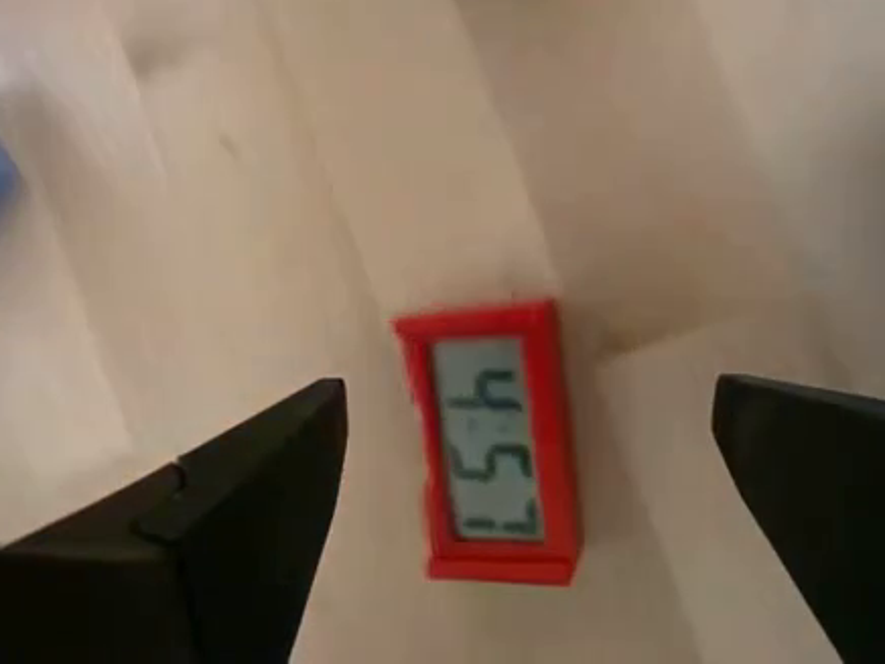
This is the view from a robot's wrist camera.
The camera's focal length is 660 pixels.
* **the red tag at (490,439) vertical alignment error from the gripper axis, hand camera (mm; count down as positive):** +31
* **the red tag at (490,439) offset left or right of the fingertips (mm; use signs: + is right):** -7
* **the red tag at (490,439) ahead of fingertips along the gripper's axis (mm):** 40
